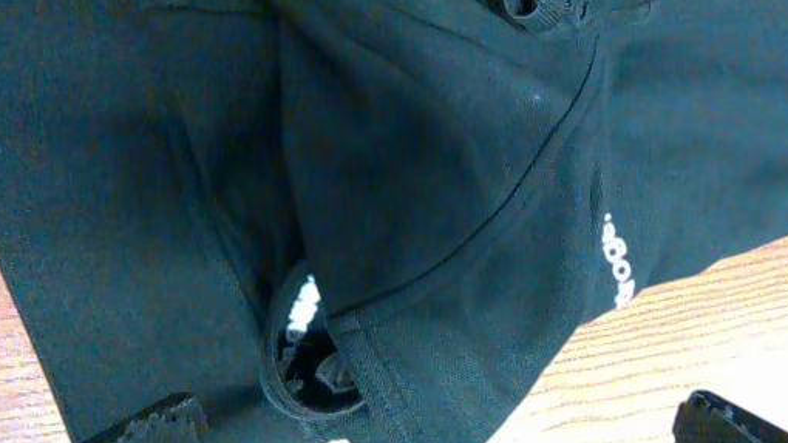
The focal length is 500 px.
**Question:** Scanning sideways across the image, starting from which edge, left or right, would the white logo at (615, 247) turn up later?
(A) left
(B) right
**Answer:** (A)

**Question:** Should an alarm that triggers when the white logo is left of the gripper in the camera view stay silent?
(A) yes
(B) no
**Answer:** (A)

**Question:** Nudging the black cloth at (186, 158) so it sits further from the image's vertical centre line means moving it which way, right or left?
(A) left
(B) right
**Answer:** (A)

